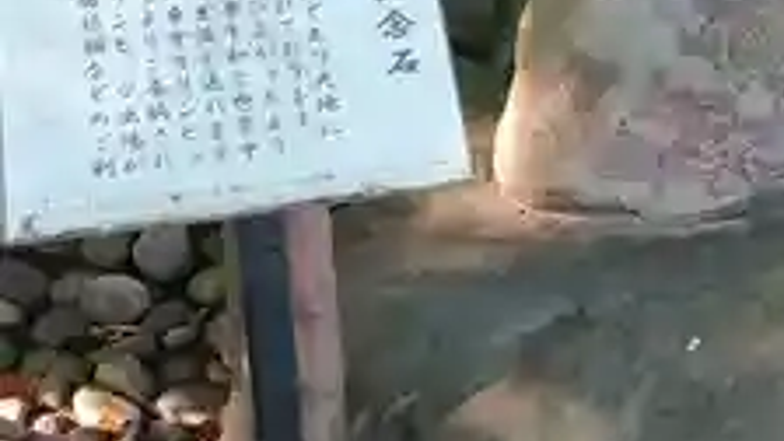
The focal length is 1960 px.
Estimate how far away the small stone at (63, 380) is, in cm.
350.6
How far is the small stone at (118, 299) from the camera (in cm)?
373.4
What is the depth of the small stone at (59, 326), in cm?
368.4
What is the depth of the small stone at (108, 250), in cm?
395.1
